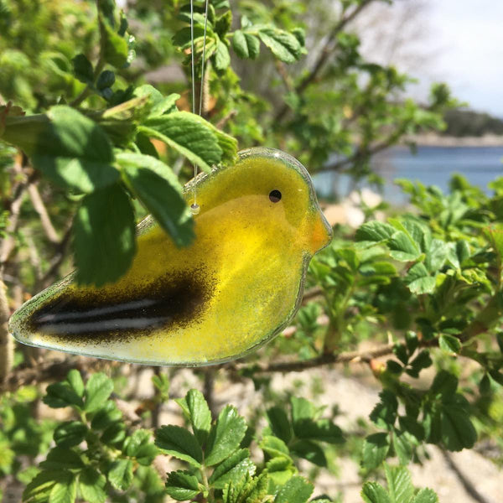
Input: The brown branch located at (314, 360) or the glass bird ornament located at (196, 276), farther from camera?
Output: the brown branch
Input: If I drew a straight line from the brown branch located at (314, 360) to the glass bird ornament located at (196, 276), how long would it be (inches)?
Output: 5.4 in
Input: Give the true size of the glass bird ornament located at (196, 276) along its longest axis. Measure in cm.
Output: 11.1 cm
